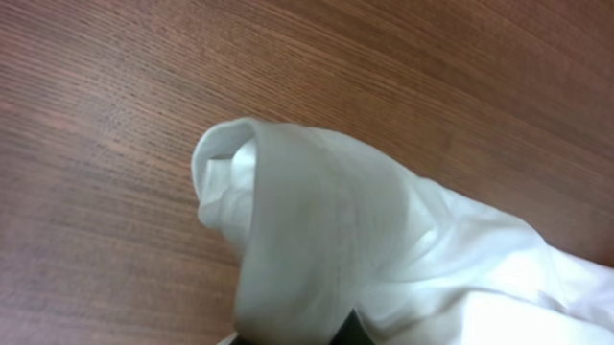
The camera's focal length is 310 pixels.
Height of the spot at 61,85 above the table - 0.0 centimeters.
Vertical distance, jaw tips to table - 9.4 centimeters.
